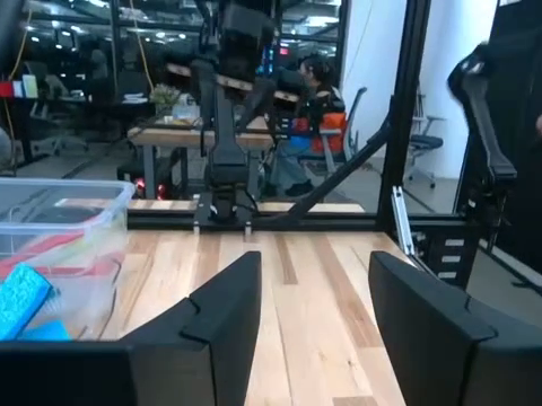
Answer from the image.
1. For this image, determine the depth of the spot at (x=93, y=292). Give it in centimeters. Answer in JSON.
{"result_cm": 47.4}
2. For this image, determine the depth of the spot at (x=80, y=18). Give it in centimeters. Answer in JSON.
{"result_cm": 425.8}
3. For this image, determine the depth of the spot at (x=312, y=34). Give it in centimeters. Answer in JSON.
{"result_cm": 427.6}
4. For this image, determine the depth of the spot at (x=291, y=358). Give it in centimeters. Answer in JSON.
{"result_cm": 43.3}
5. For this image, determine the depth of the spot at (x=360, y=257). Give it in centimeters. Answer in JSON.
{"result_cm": 69.1}
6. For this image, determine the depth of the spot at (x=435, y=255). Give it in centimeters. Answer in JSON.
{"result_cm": 82.9}
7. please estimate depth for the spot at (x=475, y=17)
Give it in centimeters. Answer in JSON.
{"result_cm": 322.2}
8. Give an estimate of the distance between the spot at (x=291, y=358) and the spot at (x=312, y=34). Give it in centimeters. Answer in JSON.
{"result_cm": 443.3}
